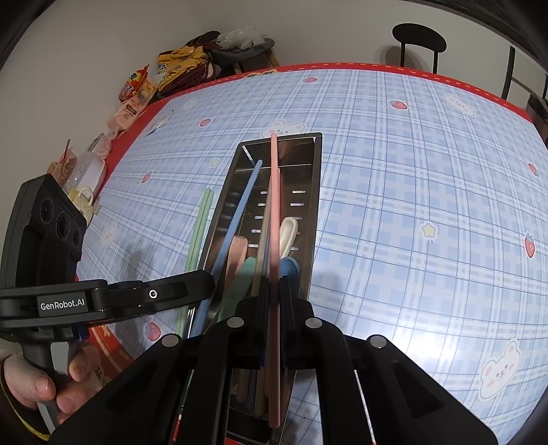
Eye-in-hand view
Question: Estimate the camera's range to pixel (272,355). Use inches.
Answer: About 4.4 inches

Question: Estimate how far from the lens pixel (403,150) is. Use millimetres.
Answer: About 204 millimetres

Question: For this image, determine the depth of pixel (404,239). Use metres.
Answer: About 0.165 metres

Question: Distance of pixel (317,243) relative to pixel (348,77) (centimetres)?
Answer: About 33.6 centimetres

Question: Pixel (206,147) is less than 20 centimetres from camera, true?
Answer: No

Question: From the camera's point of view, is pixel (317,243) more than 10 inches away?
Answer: No

